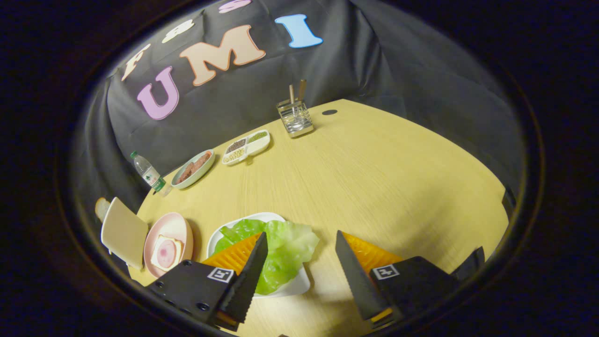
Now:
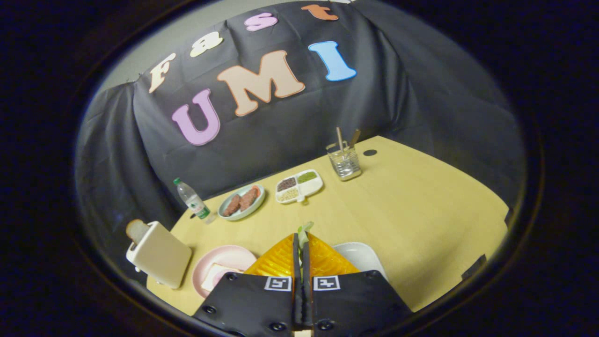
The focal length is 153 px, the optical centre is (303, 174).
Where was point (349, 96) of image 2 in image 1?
[313, 61]
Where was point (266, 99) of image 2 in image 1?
[225, 67]
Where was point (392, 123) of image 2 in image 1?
[360, 88]
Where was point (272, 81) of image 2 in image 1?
[232, 51]
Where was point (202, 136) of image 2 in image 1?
[162, 110]
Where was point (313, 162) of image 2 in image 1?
[269, 124]
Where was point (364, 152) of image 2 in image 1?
[323, 112]
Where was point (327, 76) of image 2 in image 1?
[290, 44]
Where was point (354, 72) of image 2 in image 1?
[320, 40]
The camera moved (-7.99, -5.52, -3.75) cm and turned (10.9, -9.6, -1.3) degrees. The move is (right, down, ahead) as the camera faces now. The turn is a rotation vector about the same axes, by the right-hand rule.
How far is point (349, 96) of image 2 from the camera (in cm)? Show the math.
In image 1: (313, 61)
Lens distortion: too large to triangulate
Depth by eye ≈ 66.1 cm
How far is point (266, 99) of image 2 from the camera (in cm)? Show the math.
In image 1: (225, 67)
Lens distortion: too large to triangulate
Depth by eye ≈ 65.2 cm
